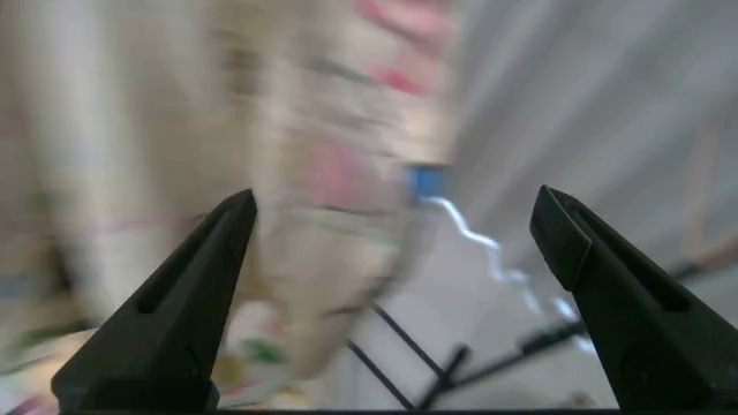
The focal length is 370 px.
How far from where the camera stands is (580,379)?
1206 mm

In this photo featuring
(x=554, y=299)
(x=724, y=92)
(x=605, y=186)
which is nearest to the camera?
(x=724, y=92)

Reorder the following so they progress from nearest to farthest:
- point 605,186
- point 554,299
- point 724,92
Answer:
1. point 724,92
2. point 605,186
3. point 554,299

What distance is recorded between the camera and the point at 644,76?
86.4 cm

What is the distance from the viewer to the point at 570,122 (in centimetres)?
101.9

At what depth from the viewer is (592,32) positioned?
35.10 inches

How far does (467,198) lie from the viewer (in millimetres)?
1395

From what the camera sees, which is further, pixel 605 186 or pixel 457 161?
pixel 457 161

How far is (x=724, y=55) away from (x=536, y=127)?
1.367 ft

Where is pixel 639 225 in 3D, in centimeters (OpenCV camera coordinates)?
(75.8, 5.2, 100.3)

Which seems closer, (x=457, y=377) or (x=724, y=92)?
(x=724, y=92)

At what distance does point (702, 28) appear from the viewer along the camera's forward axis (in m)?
0.762

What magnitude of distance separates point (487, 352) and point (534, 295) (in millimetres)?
318

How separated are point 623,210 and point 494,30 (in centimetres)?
61.9

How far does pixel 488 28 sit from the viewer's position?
3.444 feet

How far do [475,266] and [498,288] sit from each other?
11.0 cm

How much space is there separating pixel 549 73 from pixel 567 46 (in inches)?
3.08

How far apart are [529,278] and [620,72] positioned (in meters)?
0.758

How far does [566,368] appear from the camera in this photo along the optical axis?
3.993 feet

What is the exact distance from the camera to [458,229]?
56.16 inches

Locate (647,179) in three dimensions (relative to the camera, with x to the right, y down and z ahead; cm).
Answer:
(73.6, -7.0, 94.5)

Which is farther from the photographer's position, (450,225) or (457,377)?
(450,225)

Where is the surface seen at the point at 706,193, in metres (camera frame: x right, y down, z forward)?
(0.823, -0.031, 0.871)
